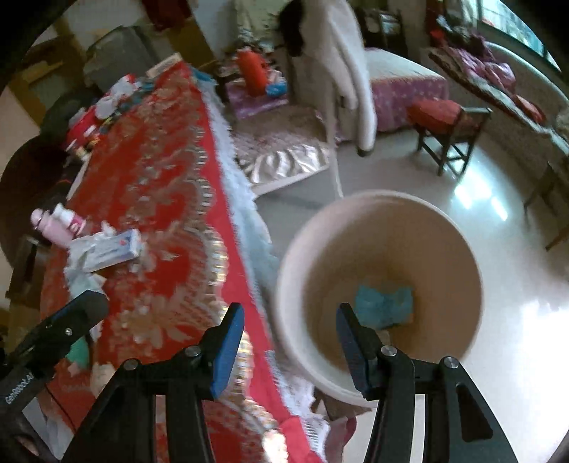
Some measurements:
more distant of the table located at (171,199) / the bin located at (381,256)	the bin
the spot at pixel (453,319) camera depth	233mm
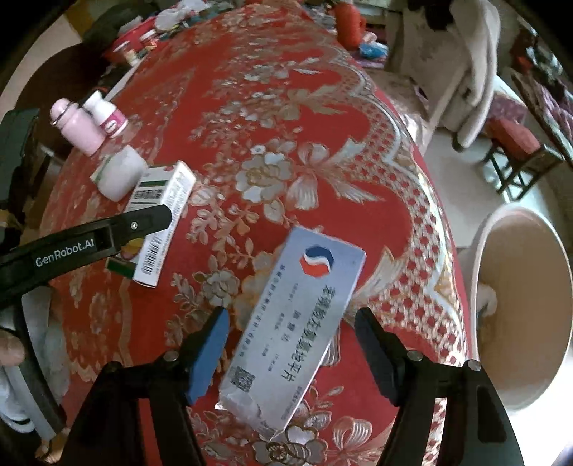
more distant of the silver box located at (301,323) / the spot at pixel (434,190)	the spot at pixel (434,190)
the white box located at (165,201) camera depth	152mm
